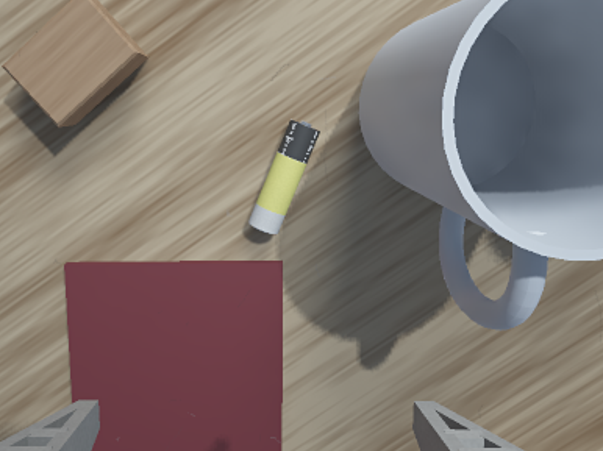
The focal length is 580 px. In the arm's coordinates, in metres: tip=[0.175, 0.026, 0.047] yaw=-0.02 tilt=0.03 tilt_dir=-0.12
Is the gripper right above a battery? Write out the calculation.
Battery: at (283, 177)
Going straight down, the gripper lands at: (250, 248)
Offset right in the picture: about 0.015 m
Offset up in the picture: about 0.035 m
Picture right, in the arm's axes = (cos(yaw), sin(yaw)) = (cos(-0.02), sin(-0.02)) = (1.000, -0.020)
Picture up, in the arm's axes = (-sin(yaw), cos(yaw)) = (0.020, 1.000)
Move = offset right * picture right + offset up * picture up = 0.015 * (1.000, -0.020) + 0.035 * (0.020, 1.000) = (0.016, 0.035) m
Goal = tip + move = (0.175, 0.026) + (0.016, 0.035) = (0.191, 0.061) m
Length of the move = sqrt(0.016^2 + 0.035^2) = 0.038 m
Lined up (within 0.02 m)? 0.038 >= 0.02, so no
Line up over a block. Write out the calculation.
Block: at (75, 60)
Going straight down, the gripper lands at: (250, 248)
Offset right in the picture: about -0.069 m
Offset up in the picture: about 0.085 m
Picture right, in the arm's axes = (cos(yaw), sin(yaw)) = (cos(-0.02), sin(-0.02)) = (1.000, -0.020)
Picture up, in the arm's axes = (-sin(yaw), cos(yaw)) = (0.020, 1.000)
Move = offset right * picture right + offset up * picture up = -0.069 * (1.000, -0.020) + 0.085 * (0.020, 1.000) = (-0.067, 0.086) m
Goal = tip + move = (0.175, 0.026) + (-0.067, 0.086) = (0.108, 0.112) m
Length of the move = sqrt((-0.067)^2 + 0.086^2) = 0.109 m
Lined up already (within 0.02 m)? 0.109 >= 0.02, so no
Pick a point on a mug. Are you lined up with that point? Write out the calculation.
Mug: at (563, 114)
Going straight down, the gripper lands at: (250, 248)
Offset right in the picture: about 0.127 m
Offset up in the picture: about 0.061 m
Picture right, in the arm's axes = (cos(yaw), sin(yaw)) = (cos(-0.02), sin(-0.02)) = (1.000, -0.020)
Picture up, in the arm's axes = (-sin(yaw), cos(yaw)) = (0.020, 1.000)
Move = offset right * picture right + offset up * picture up = 0.127 * (1.000, -0.020) + 0.061 * (0.020, 1.000) = (0.128, 0.058) m
Goal = tip + move = (0.175, 0.026) + (0.128, 0.058) = (0.303, 0.084) m
Length of the move = sqrt(0.128^2 + 0.058^2) = 0.141 m
Lined up (within 0.02 m)? 0.141 >= 0.02, so no
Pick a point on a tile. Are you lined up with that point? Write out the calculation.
Tile: at (178, 359)
Going straight down, the gripper lands at: (250, 248)
Offset right in the picture: about -0.034 m
Offset up in the picture: about -0.053 m
Picture right, in the arm's axes = (cos(yaw), sin(yaw)) = (cos(-0.02), sin(-0.02)) = (1.000, -0.020)
Picture up, in the arm's axes = (-sin(yaw), cos(yaw)) = (0.020, 1.000)
Move = offset right * picture right + offset up * picture up = -0.034 * (1.000, -0.020) + (-0.053) * (0.020, 1.000) = (-0.035, -0.052) m
Goal = tip + move = (0.175, 0.026) + (-0.035, -0.052) = (0.140, -0.026) m
Length of the move = sqrt((-0.035)^2 + (-0.052)^2) = 0.063 m
Lined up (within 0.02 m)? 0.063 >= 0.02, so no
